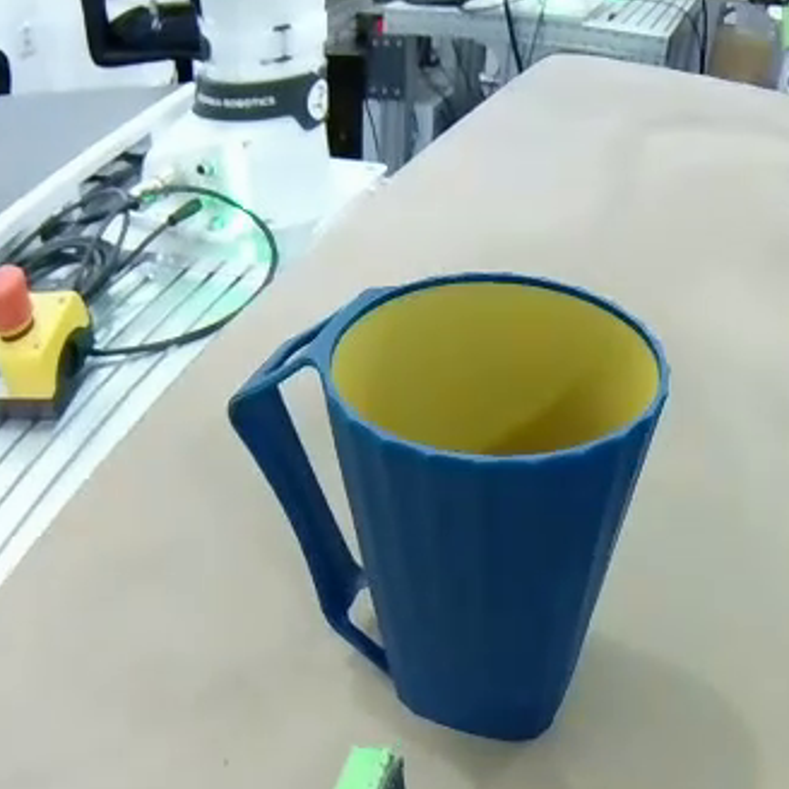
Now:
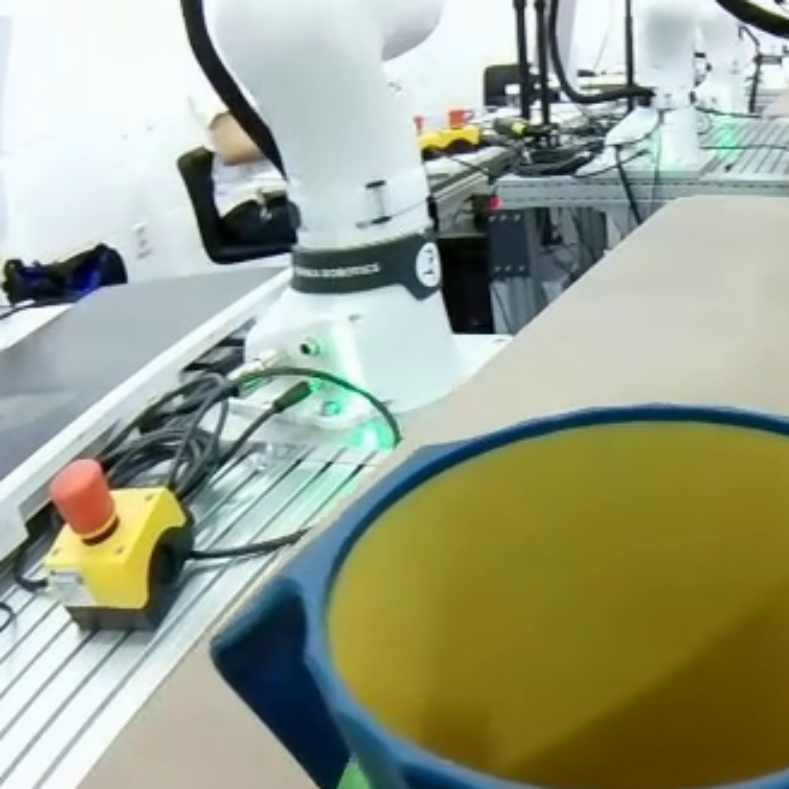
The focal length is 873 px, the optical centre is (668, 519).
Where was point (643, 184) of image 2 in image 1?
[526, 23]
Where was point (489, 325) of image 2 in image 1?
[358, 144]
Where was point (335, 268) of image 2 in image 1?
[235, 98]
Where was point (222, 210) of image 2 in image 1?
[111, 15]
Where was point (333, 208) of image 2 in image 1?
[240, 45]
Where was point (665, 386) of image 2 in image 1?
[512, 235]
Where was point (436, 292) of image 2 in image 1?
[321, 124]
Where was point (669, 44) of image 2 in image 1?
out of view
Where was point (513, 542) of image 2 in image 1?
[399, 352]
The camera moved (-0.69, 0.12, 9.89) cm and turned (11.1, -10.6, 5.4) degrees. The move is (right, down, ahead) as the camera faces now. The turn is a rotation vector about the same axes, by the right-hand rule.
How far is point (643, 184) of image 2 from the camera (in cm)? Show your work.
Same point in image 1: (526, 23)
Lens distortion: too large to triangulate
Depth ~ 160.0 cm
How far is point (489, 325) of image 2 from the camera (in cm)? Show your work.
Same point in image 1: (358, 144)
Lens distortion: too large to triangulate
Depth ~ 202.8 cm
